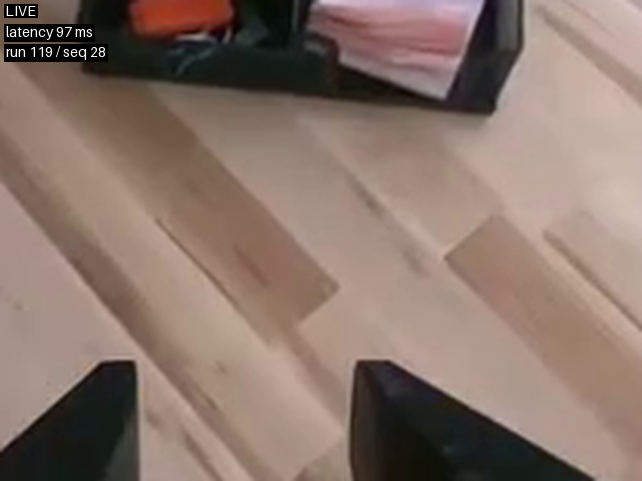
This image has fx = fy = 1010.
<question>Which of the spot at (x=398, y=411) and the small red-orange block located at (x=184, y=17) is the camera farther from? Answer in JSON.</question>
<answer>{"answer": "small red-orange block located at (x=184, y=17)"}</answer>
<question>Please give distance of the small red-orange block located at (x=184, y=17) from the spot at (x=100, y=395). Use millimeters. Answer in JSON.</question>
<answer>{"answer_mm": 418}</answer>
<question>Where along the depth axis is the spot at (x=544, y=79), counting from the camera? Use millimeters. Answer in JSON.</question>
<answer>{"answer_mm": 523}</answer>
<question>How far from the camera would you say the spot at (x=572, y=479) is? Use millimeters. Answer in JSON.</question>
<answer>{"answer_mm": 80}</answer>
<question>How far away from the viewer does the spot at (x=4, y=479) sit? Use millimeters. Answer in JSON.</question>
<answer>{"answer_mm": 74}</answer>
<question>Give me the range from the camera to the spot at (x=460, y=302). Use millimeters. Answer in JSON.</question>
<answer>{"answer_mm": 470}</answer>
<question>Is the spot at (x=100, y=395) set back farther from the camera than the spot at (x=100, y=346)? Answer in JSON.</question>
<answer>{"answer": false}</answer>
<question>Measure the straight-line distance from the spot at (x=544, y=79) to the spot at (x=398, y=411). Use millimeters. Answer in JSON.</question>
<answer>{"answer_mm": 451}</answer>
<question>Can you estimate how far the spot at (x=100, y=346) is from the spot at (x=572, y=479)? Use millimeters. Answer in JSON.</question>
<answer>{"answer_mm": 379}</answer>
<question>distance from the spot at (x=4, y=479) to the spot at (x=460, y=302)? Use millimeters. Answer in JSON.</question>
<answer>{"answer_mm": 405}</answer>
